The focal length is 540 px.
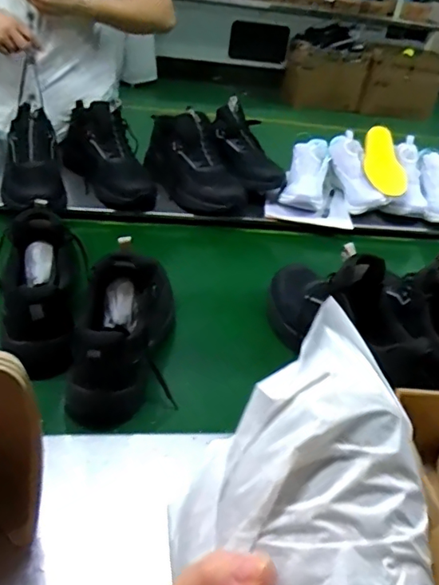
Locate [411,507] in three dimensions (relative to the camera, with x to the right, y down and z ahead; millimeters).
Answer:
(86, 97, 247)

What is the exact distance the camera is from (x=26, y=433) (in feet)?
1.59

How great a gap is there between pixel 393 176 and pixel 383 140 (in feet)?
0.34

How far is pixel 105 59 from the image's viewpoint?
43.99 inches

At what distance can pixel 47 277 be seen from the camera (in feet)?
2.54

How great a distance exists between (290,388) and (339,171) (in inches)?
39.09

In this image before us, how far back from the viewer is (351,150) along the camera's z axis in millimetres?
1182

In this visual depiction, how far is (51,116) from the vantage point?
1.12 metres

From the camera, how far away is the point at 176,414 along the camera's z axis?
0.70 meters

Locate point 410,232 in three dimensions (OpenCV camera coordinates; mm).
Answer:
(425, -133, 1191)

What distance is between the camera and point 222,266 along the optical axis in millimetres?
1057

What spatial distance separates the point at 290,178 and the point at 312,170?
0.162 feet

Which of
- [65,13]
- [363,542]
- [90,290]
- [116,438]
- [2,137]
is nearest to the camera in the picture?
[363,542]

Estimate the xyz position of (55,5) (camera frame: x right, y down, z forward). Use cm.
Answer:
(-30.4, -53.3, 96.8)

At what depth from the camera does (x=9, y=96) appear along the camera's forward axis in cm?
104.3

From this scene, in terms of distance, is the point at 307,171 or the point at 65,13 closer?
the point at 65,13

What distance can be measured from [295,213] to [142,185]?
335mm

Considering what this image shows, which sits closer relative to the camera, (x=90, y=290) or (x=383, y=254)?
(x=90, y=290)

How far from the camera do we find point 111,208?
1.07 meters

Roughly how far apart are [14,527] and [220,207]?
0.71 metres

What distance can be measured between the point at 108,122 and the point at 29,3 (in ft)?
0.80

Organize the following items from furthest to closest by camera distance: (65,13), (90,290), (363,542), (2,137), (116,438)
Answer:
(2,137), (65,13), (90,290), (116,438), (363,542)

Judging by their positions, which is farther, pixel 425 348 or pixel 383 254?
pixel 383 254
